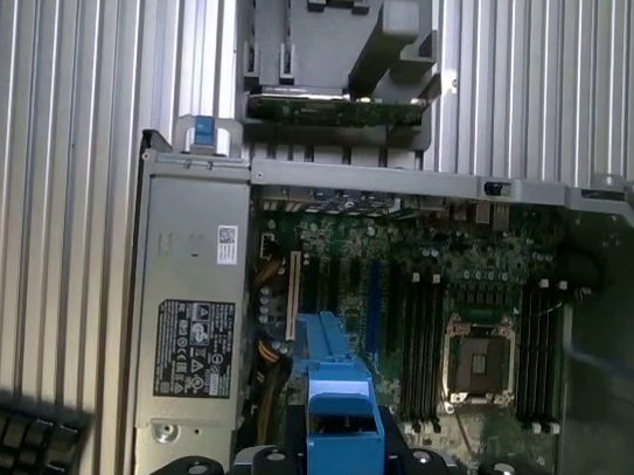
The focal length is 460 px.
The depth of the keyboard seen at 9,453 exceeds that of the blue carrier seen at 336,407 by 29 centimeters.
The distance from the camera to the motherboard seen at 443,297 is 47 centimeters.
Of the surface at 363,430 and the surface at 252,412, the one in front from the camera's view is the surface at 363,430.
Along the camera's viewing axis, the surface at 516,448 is 48 centimeters out.
